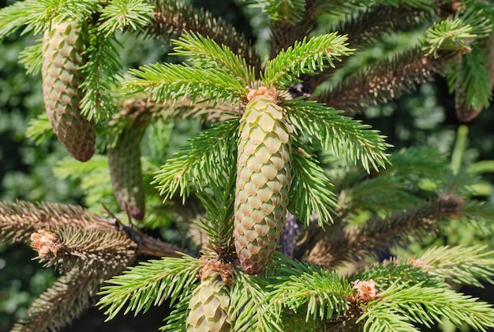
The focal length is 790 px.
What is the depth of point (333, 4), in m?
0.555
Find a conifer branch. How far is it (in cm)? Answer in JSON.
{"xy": [384, 232], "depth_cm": 60.9}
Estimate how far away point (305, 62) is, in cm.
44.6
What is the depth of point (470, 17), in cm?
55.5
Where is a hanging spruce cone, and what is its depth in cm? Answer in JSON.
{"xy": [260, 182], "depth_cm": 43.3}
